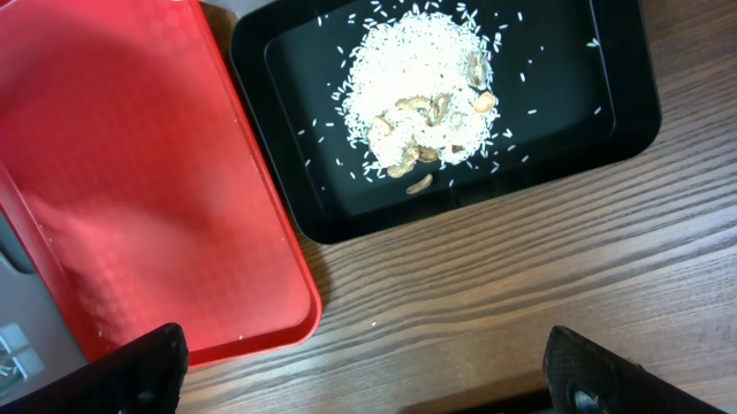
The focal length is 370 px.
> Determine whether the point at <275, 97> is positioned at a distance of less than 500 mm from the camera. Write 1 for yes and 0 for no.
1
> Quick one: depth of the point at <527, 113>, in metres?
Maybe 0.291 m.
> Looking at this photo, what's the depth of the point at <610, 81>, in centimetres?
The depth is 27.4 cm.
